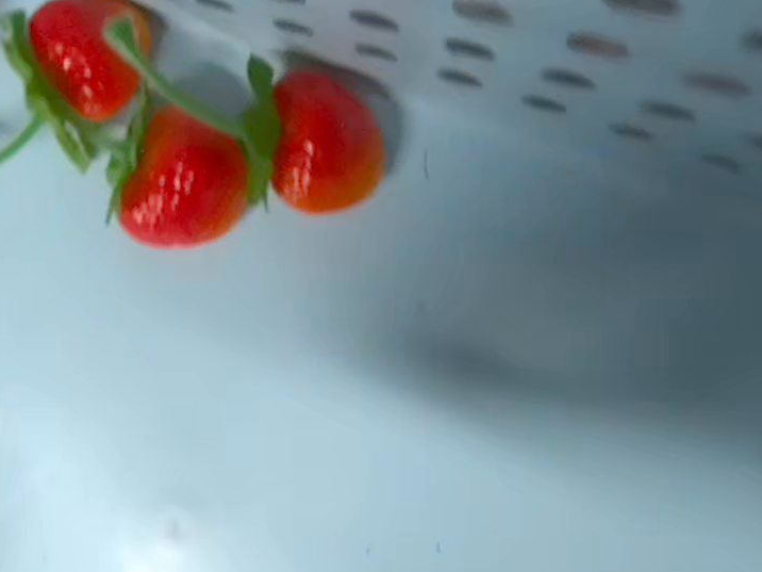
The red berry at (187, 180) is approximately two centimetres in width.
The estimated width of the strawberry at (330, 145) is two centimetres.
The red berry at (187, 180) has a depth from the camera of fourteen centimetres.
